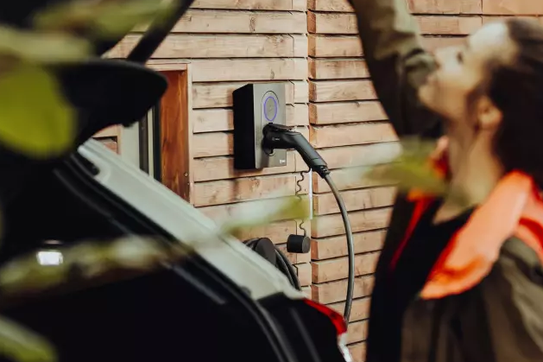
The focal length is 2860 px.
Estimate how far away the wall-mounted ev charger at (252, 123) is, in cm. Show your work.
Endpoints: (258, 83), (259, 170)
Physical span ≈ 25.4 cm
Span in the image = √((259 − 258)² + (170 − 83)²) = 87 px
Distance = focal length × physical span ÷ span in the image = 2860 × 25.4 ÷ 87 = 835.0 cm
